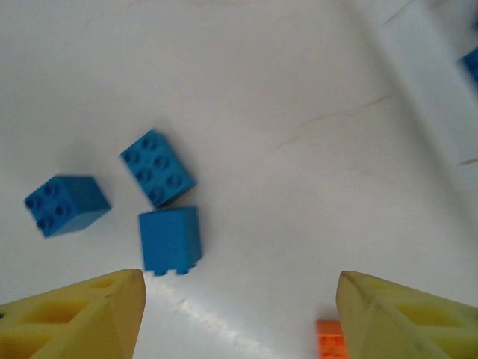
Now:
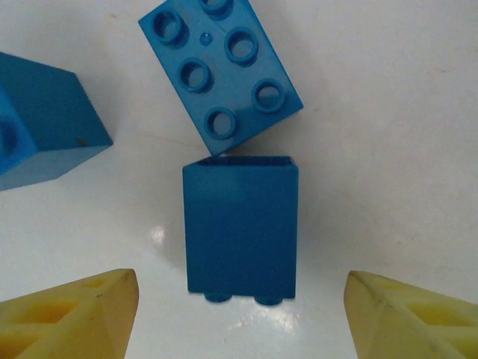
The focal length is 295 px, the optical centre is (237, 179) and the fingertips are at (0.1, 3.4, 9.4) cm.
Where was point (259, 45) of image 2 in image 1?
[168, 161]
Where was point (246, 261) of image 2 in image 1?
[170, 252]
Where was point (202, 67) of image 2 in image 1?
[146, 171]
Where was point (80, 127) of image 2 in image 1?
[96, 201]
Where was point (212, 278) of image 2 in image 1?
[155, 262]
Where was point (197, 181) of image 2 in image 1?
[145, 219]
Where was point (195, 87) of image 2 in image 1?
[143, 180]
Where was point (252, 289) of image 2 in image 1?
[174, 265]
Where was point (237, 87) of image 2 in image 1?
[160, 178]
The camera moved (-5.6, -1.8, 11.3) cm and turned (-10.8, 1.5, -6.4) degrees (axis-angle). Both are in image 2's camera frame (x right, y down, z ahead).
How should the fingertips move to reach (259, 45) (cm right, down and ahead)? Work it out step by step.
In image 1: (168, 161)
Lens distortion: small
Corrected for the turn = (168, 161) rotated by (10.8, -1.5, 6.4) degrees = (163, 95)
Parallax in x = 163 - 259 = -96 px
Pixels from centre = 163 - 237 = -74 px
Depth = (focal length * move right - pixels from centre * move ahead) / parallax = (295 * (-5.6) - (-74) * 11.3) / (-96) = (-1652 - (-836.2)) / (-96) = -815.8 / (-96) = 8.5 cm
Right of the camera = (x - centre x) * depth / focal length = (259 - 237) * 8.5 / 295 = 0.6 cm
Down from the camera = (y - centre y) * depth / focal length = (45 - 179) * 8.5 / 295 = -3.9 cm
Offset = (right, down, depth) - fingertips = (0.6, -3.9, 8.5) - (0.1, 3.4, 9.4) = (0.5, -7.3, -0.9) cm
Would the fingertips close on that exact spot? no
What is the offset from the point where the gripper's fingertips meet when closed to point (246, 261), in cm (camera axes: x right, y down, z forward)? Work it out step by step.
In image 1: (170, 252)
Lens distortion: small
Corrected for the turn = (170, 252) rotated by (10.8, -1.5, 6.4) degrees = (159, 187)
Parallax in x = 159 - 246 = -87 px
Pixels from centre = 159 - 237 = -78 px
Depth = (focal length * move right - pixels from centre * move ahead) / parallax = (295 * (-5.6) - (-78) * 11.3) / (-87) = (-1652 - (-881.4)) / (-87) = -770.6 / (-87) = 8.9 cm
Right of the camera = (x - centre x) * depth / focal length = (246 - 237) * 8.9 / 295 = 0.3 cm
Down from the camera = (y - centre y) * depth / focal length = (261 - 179) * 8.9 / 295 = 2.5 cm
Offset = (right, down, depth) - fingertips = (0.3, 2.5, 8.9) - (0.1, 3.4, 9.4) = (0.2, -0.9, -0.5) cm
Would the fingertips close on that exact spot? maybe
